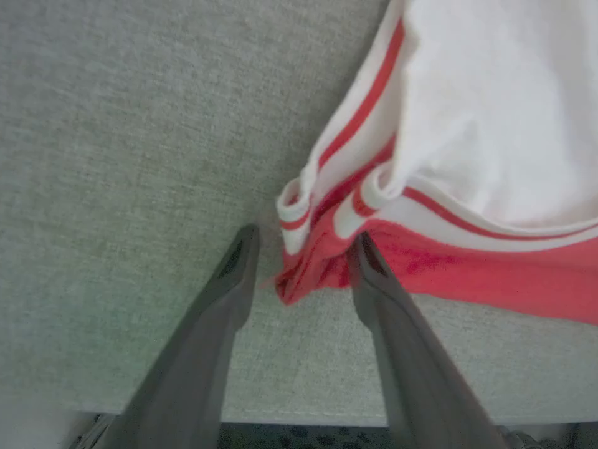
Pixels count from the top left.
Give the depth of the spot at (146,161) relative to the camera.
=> around 8.5 centimeters
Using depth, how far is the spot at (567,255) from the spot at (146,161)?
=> around 15.8 centimeters
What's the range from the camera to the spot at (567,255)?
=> around 12.1 centimeters
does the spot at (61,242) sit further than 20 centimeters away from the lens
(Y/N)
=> N
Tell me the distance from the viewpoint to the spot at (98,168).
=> around 8.2 centimeters
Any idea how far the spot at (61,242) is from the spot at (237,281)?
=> around 5.4 centimeters
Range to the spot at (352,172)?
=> around 9.5 centimeters
